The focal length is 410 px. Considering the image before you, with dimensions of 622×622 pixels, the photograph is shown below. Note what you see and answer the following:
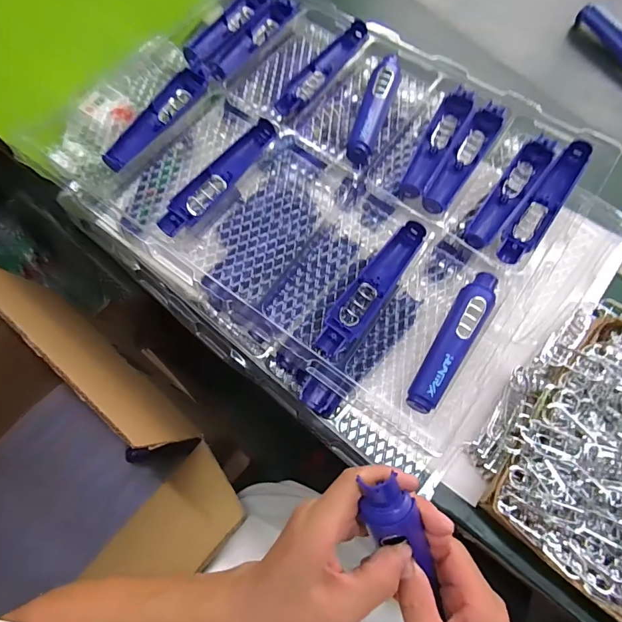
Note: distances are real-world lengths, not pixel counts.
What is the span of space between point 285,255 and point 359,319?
0.358ft

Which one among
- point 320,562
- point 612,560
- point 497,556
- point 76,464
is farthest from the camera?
point 76,464

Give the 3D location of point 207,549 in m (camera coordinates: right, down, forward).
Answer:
(-0.102, 0.235, 0.387)

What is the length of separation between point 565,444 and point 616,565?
0.10 m

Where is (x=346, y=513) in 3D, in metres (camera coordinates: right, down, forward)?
(0.023, 0.138, 0.272)

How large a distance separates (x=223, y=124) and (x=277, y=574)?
18.65 inches

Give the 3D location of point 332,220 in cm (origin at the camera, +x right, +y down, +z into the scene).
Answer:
(2.4, -10.4, 47.9)

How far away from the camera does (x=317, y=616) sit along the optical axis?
254 millimetres

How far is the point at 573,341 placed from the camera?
0.44 metres

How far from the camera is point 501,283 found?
476 millimetres

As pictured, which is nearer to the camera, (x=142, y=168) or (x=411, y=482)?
(x=411, y=482)

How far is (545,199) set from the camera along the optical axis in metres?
0.49

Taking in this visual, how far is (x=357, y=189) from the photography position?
1.628ft

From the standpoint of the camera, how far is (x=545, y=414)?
15.69 inches

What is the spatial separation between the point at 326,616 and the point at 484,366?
1.007 ft

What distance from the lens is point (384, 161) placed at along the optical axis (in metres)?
0.51

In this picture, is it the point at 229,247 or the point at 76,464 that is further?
the point at 76,464

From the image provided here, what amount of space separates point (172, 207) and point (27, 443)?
60.5 centimetres

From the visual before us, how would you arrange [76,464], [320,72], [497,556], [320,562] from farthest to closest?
[76,464], [320,72], [497,556], [320,562]

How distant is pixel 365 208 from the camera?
49.1 centimetres

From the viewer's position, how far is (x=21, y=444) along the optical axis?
741 millimetres

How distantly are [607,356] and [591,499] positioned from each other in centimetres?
14.2

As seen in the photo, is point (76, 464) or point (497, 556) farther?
point (76, 464)
